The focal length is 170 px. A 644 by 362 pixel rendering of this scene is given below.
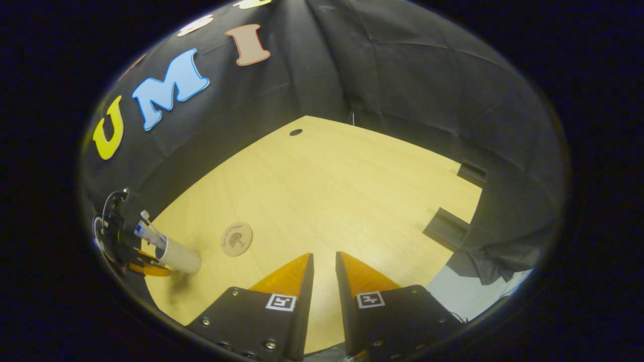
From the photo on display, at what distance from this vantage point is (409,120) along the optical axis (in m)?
0.499

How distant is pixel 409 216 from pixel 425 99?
447mm

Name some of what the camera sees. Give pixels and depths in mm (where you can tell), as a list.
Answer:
- coaster (236, 239): 290 mm
- toothpaste (143, 232)
- desktop (352, 191): 317 mm
- cup (177, 256)

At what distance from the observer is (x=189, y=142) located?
0.463 m

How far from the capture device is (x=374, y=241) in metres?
0.230

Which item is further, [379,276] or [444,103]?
[444,103]

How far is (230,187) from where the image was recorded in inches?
17.26

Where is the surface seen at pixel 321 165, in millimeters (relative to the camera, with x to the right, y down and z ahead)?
(-4, -56, 404)

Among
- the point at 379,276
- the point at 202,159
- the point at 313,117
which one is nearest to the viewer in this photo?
the point at 379,276

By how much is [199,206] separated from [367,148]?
55.5 cm

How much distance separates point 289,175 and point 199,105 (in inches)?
19.61

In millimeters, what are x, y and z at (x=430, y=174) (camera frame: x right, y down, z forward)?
(232, -25, 292)

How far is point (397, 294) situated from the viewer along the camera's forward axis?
62 millimetres

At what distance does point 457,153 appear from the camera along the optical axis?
39.8 cm

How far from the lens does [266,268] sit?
0.234 metres

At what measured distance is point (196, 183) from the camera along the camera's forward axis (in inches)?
21.37

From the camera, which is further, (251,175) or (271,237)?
(251,175)

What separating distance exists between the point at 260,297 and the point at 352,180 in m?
0.302
